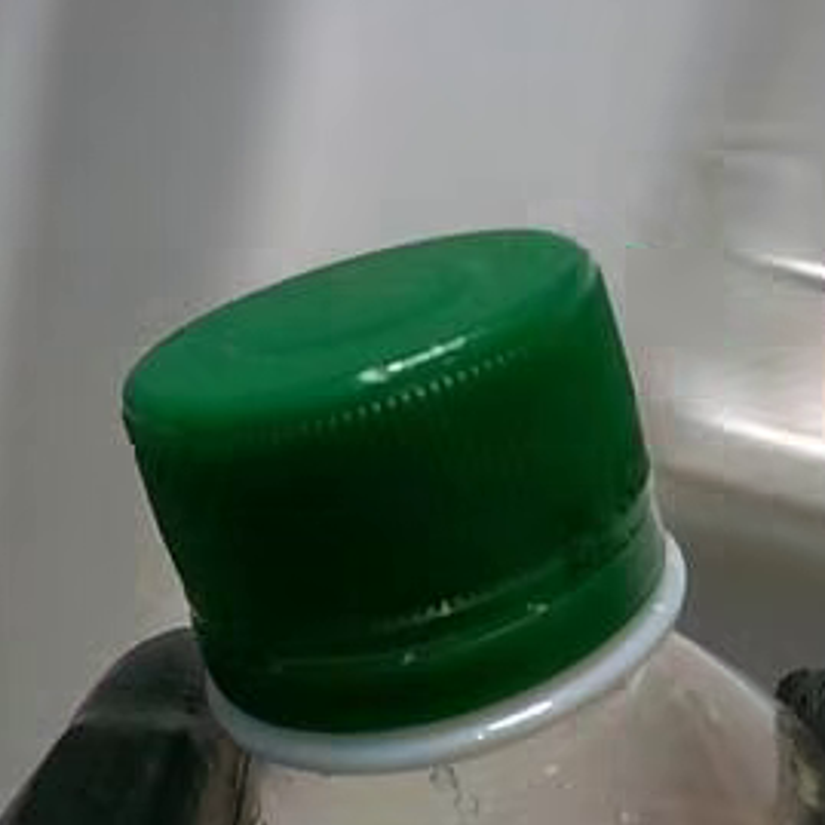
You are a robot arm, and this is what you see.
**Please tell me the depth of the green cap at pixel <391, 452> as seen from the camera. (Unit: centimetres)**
6.4 centimetres

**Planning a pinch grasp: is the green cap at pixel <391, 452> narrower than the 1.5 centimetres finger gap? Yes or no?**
no

